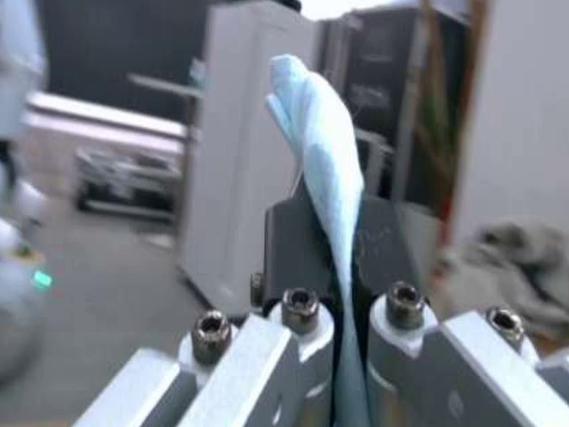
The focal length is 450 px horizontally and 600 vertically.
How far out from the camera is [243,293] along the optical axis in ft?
6.143

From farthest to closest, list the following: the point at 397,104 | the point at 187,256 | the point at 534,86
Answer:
the point at 397,104, the point at 187,256, the point at 534,86

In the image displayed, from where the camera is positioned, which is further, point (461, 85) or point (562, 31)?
point (461, 85)

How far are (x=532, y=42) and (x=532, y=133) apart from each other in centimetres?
25.4

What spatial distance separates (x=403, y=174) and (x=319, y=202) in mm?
2547

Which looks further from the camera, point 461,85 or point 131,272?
point 461,85

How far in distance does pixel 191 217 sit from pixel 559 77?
158.3cm

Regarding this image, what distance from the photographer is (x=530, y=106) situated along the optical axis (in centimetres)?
162.0

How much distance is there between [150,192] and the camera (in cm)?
312.5

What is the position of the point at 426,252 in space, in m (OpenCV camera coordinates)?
(0.686, 0.141, 2.151)

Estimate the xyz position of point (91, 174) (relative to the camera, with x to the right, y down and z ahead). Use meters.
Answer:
(-1.308, -0.202, 2.997)

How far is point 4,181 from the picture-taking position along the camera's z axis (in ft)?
4.160

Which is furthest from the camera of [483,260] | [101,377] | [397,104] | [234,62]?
[397,104]

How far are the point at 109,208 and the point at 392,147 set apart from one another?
6.232 feet

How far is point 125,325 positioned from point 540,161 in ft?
5.248

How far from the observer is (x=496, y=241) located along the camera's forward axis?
1209 mm

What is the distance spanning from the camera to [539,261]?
1.093 metres

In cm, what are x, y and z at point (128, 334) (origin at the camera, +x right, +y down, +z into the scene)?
(-58.1, 33.5, 165.8)

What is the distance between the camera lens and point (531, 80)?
5.305 ft

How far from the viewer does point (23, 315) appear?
129.2cm

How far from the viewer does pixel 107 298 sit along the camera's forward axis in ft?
6.185

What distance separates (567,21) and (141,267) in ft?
6.616

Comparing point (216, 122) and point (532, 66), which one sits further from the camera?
point (216, 122)
